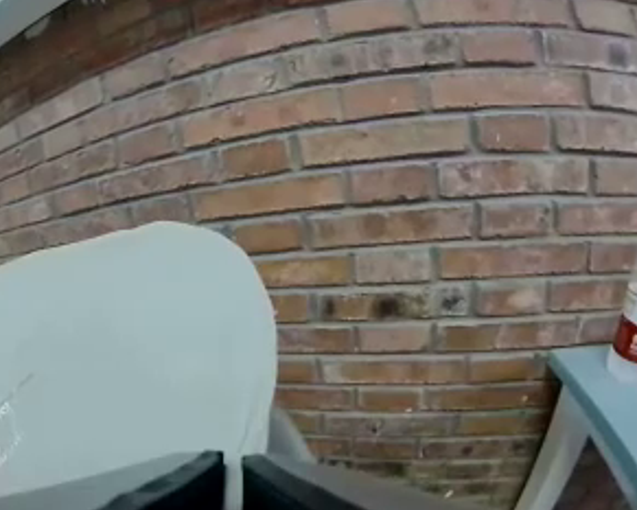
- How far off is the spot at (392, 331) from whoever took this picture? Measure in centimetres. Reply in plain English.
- 52.7 centimeters.
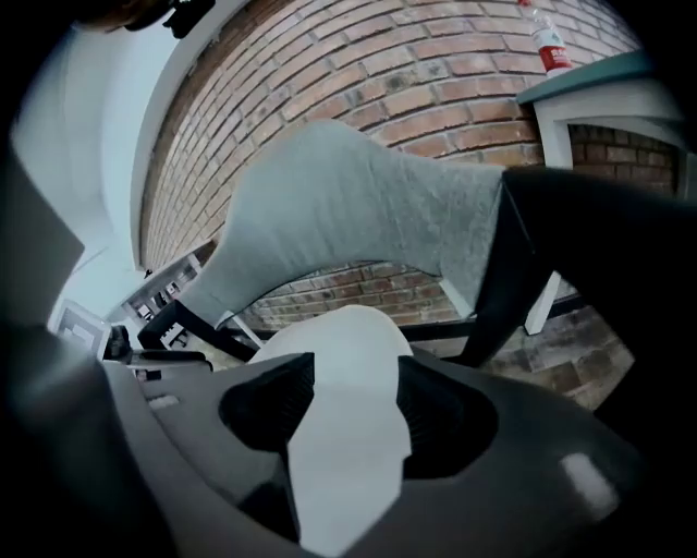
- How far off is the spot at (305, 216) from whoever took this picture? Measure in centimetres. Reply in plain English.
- 26.6 centimeters.
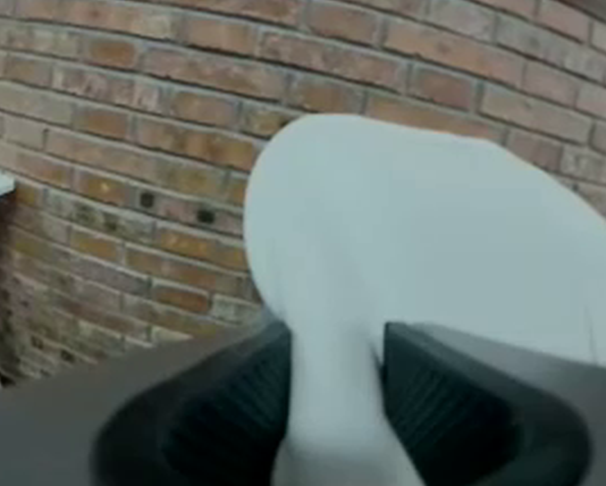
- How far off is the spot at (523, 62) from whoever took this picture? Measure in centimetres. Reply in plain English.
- 43.7 centimeters.
